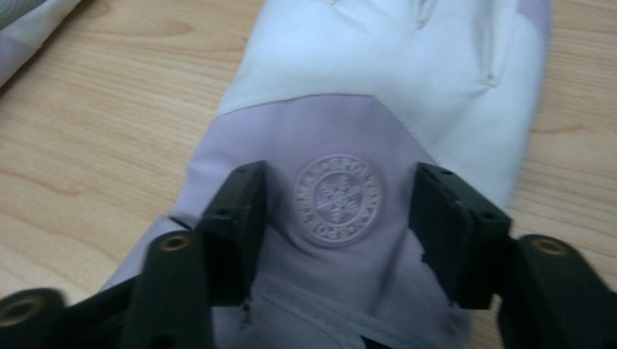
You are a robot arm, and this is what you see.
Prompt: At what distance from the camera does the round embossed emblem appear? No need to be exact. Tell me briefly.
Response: 99 mm from the camera.

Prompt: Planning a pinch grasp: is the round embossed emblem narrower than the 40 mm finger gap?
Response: yep

